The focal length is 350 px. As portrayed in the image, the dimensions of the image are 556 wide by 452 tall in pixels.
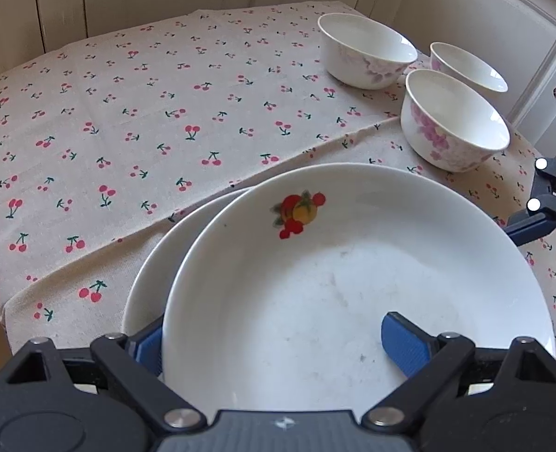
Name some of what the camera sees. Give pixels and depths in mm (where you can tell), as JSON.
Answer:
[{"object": "top plate", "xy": [358, 284], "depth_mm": 170}, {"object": "bowls", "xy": [456, 126]}]

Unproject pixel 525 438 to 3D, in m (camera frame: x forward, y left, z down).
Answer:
(0.041, -0.044, 0.037)

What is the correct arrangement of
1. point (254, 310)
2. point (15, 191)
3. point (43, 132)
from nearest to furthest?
1. point (254, 310)
2. point (15, 191)
3. point (43, 132)

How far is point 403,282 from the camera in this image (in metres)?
0.172

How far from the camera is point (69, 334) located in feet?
0.523

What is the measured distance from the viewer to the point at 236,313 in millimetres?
152

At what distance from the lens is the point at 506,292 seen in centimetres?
15.3

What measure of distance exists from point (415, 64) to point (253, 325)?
0.414 metres

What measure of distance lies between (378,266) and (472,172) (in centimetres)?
19.9

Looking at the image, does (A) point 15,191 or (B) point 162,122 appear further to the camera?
(B) point 162,122

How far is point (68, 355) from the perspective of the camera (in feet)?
0.272

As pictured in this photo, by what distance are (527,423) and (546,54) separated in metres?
0.841

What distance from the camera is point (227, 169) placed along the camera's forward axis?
0.805 feet

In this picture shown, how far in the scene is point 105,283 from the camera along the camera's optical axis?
0.181 m

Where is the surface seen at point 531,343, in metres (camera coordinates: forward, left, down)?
(0.081, -0.078, 0.036)

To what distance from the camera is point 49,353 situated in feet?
0.257

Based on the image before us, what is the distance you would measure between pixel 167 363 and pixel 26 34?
631mm

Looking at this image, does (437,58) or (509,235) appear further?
(437,58)
